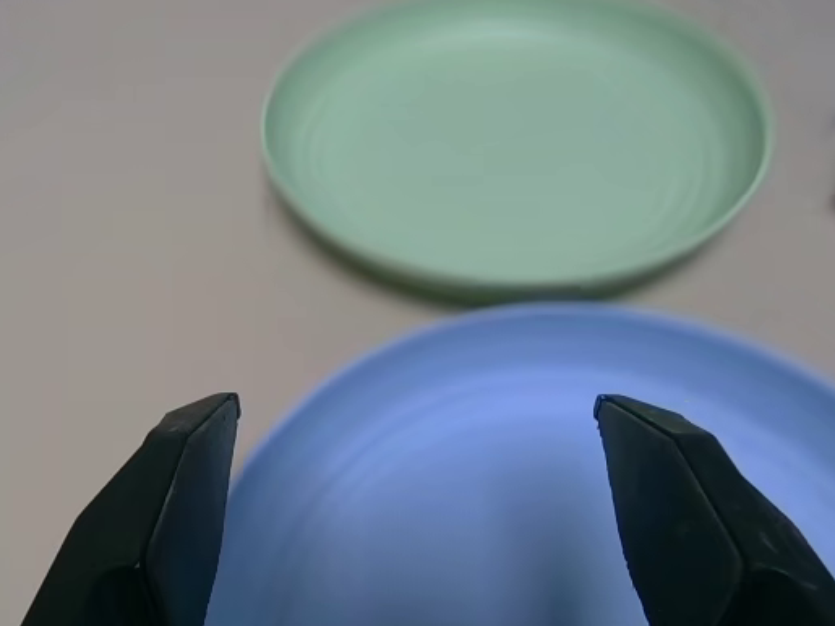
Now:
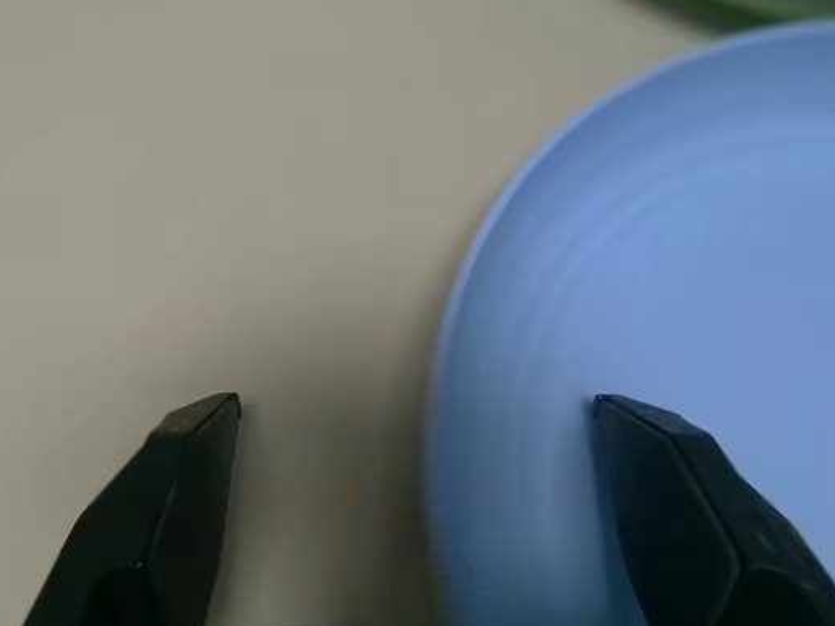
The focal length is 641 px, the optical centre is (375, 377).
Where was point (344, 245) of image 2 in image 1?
hidden
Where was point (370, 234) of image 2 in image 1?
hidden
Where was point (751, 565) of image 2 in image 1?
on the gripper
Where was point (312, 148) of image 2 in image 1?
[120, 448]
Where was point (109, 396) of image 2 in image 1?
out of view
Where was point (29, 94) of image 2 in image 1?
out of view
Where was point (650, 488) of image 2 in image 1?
on the gripper
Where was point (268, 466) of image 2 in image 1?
out of view
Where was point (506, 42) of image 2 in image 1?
[277, 338]
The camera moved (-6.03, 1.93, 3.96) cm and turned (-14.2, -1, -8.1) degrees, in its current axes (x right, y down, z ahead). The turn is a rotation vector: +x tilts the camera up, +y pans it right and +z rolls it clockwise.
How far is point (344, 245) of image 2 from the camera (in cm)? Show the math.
Same point in image 1: hidden, so can't triangulate
Estimated depth ≈ 15.1 cm
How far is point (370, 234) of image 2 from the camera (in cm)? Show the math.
Same point in image 1: hidden, so can't triangulate
Estimated depth ≈ 15.2 cm
